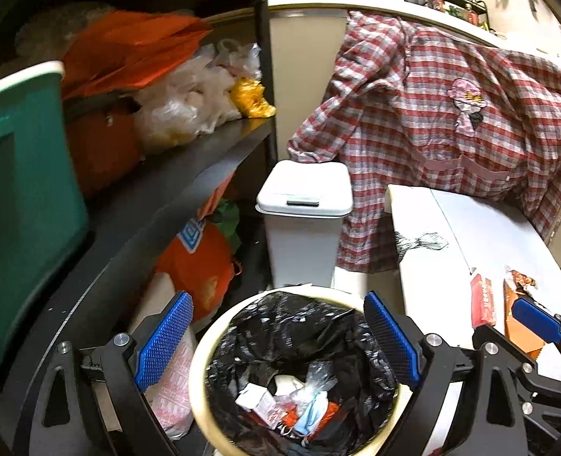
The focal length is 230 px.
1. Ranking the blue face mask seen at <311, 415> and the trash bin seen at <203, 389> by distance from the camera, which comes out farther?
the blue face mask
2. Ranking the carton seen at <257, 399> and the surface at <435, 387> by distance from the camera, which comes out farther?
the carton seen at <257, 399>
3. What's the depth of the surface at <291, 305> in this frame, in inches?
12.2 inches
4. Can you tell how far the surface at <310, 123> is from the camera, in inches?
21.2 inches
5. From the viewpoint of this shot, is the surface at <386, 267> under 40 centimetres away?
no
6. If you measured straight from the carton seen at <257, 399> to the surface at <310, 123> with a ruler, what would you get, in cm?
60.9 centimetres
